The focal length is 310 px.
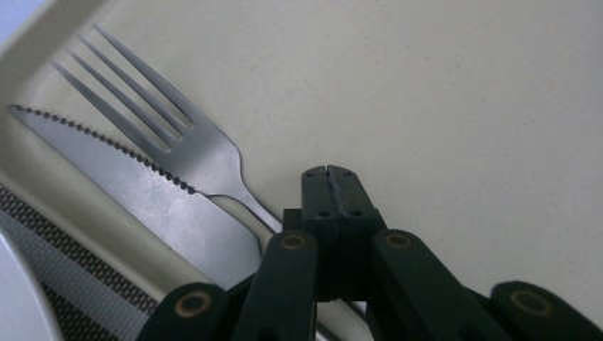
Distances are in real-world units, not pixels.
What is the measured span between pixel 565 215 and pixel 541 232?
0.01 m

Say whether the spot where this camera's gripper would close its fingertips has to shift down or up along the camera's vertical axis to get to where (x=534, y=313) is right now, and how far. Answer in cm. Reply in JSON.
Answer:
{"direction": "down", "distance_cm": 1.7}

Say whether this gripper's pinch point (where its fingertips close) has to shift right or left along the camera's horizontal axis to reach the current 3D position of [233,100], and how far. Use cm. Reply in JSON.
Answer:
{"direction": "left", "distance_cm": 3.6}

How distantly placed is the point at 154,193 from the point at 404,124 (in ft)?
0.32

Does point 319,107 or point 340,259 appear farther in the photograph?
point 319,107

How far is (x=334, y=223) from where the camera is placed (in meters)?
0.07

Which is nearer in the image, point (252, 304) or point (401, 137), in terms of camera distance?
point (252, 304)

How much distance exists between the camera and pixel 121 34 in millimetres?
121

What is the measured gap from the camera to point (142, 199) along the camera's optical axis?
110 millimetres

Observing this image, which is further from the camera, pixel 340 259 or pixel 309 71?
pixel 309 71

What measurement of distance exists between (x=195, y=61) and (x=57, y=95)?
0.05 metres

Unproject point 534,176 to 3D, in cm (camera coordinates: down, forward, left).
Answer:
(0.2, 12.3, -9.3)

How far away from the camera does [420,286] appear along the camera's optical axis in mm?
56

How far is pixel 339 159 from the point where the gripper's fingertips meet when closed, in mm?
14

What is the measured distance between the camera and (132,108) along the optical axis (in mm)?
116

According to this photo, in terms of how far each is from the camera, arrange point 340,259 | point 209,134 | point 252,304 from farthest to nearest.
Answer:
point 209,134 → point 340,259 → point 252,304

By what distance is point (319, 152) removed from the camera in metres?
0.12

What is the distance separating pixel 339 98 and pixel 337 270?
0.07 meters

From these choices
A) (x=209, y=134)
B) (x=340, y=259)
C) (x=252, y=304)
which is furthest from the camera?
(x=209, y=134)

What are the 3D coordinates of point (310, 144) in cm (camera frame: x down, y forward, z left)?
(-1.0, 11.9, -0.3)

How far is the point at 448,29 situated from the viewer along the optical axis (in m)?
0.13

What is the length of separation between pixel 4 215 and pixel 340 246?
0.377 ft

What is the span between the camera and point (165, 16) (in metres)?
0.12

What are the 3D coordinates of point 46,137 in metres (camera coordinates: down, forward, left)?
(-0.012, 0.111, 0.092)

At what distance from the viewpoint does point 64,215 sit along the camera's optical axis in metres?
0.10

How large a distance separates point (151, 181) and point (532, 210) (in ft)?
0.48

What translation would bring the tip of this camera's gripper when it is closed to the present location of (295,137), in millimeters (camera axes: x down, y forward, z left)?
(-20, 5, 12)
